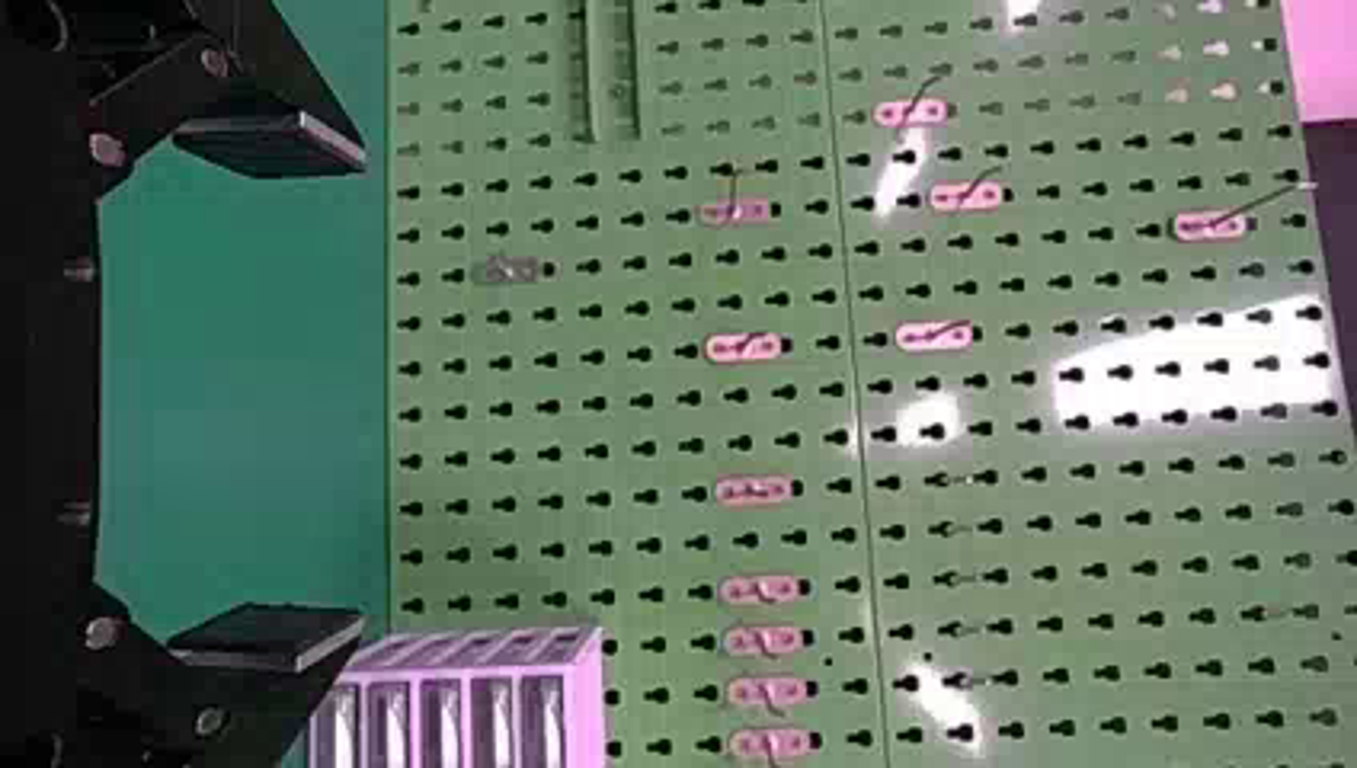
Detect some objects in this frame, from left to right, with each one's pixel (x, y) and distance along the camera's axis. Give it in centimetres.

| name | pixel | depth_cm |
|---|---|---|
| pink pegboard hook | [724, 347] | 72.7 |
| pink pegboard hook | [731, 491] | 71.3 |
| pink pegboard hook | [731, 212] | 73.6 |
| pink pegboard hook | [737, 590] | 70.1 |
| pink pegboard hook | [740, 641] | 69.5 |
| pink pegboard hook | [776, 692] | 68.6 |
| green pegboard | [862, 372] | 72.0 |
| pink pegboard hook | [913, 113] | 74.9 |
| pink pegboard hook | [945, 334] | 72.0 |
| pink pegboard hook | [964, 196] | 73.1 |
| pink pegboard hook | [1192, 225] | 72.2 |

